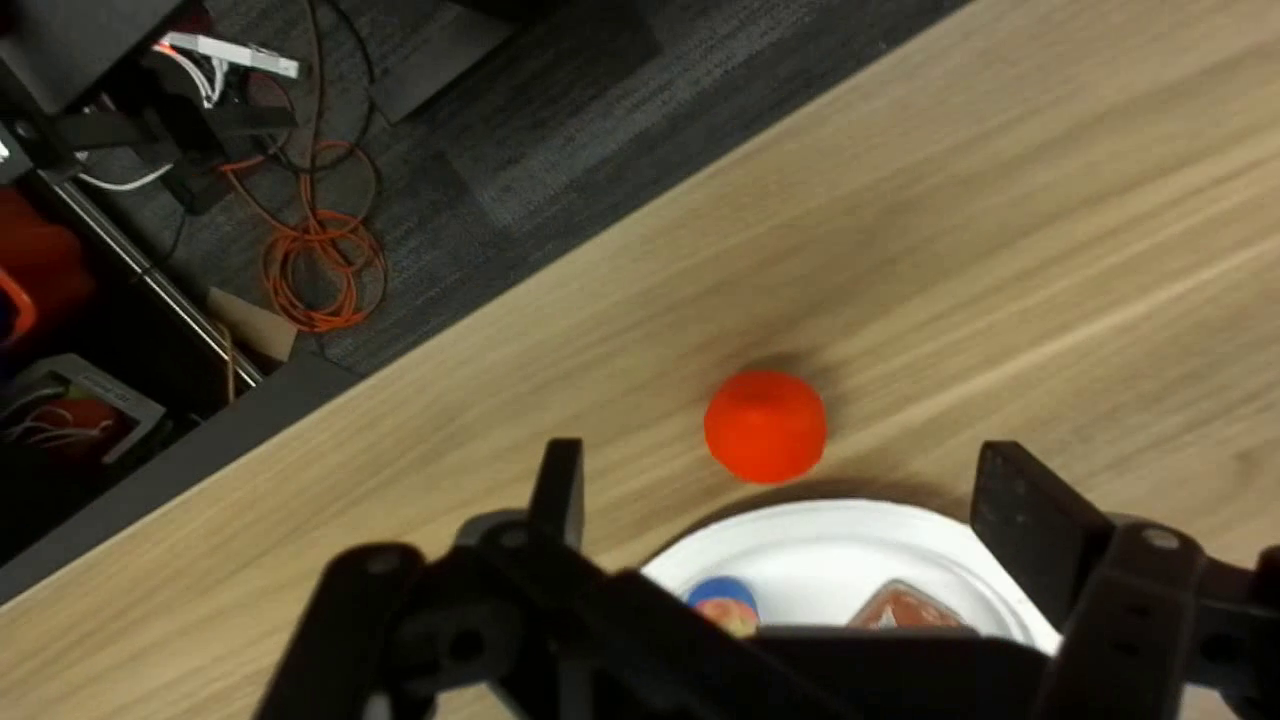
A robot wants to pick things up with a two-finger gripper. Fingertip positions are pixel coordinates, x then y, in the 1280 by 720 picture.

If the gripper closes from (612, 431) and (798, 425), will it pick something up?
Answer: No

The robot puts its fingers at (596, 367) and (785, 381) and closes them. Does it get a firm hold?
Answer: No

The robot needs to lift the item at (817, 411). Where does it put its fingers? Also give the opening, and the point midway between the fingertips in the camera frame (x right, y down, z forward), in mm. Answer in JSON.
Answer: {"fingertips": [[677, 430], [847, 392]], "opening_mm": 67, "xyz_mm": [45, 18, 283]}

